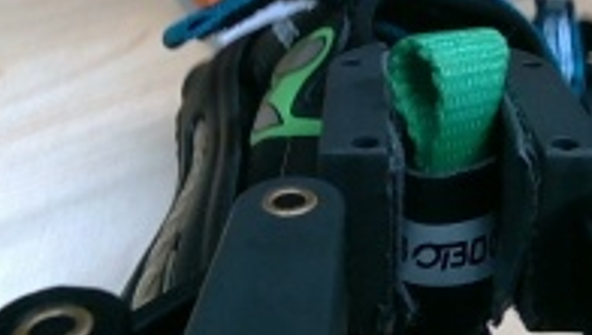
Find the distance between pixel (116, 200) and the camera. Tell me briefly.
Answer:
26.0 centimetres from the camera.
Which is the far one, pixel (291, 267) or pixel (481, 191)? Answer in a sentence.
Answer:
Pixel (481, 191) is further.
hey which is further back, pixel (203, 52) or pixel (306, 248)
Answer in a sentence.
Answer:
I think pixel (203, 52).
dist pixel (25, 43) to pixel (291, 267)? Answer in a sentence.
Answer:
The distance is about 26.1 centimetres.
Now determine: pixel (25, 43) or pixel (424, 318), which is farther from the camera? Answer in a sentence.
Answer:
It would be pixel (25, 43).
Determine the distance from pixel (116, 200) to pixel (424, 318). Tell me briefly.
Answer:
About 18.5 centimetres.
